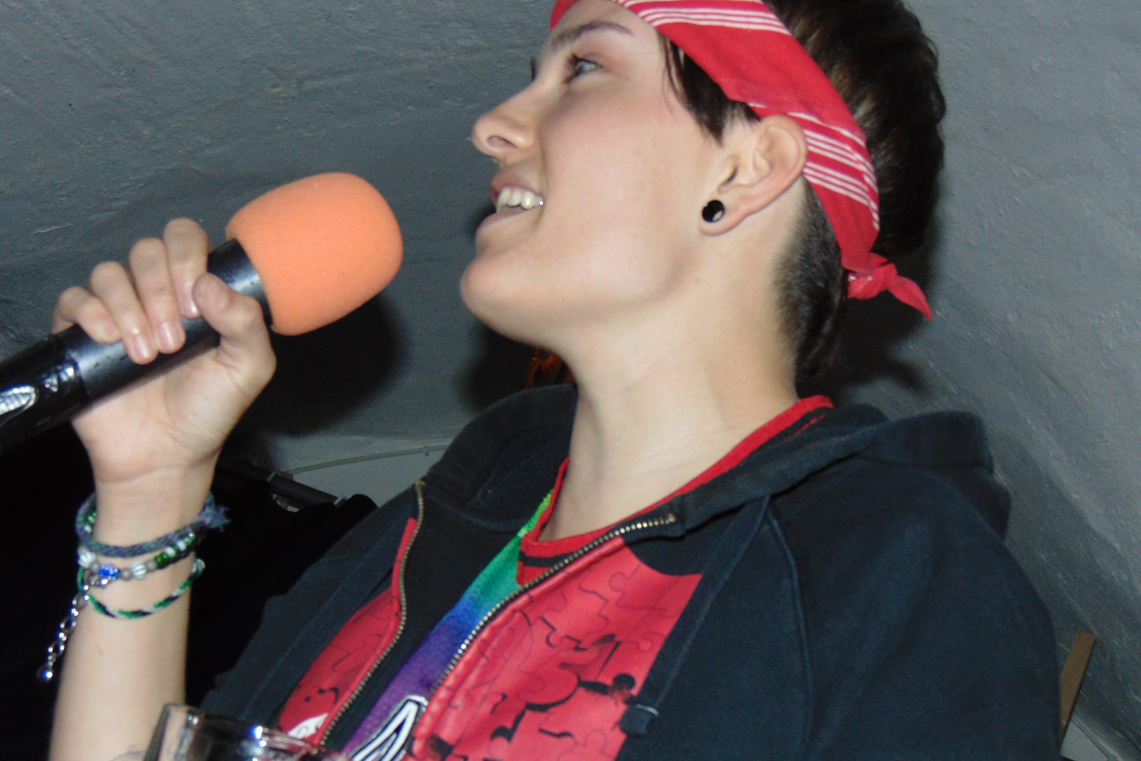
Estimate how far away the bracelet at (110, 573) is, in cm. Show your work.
Edge pixels: (93, 494), (46, 682)
True size ≈ 8.8 cm
Size in the image = √((93 − 46)² + (682 − 494)²) = 194 px
Focal length ≈ 2590 px
Distance = focal length × true size ÷ size in the image = 2590 × 8.8 ÷ 194 = 117.5 cm
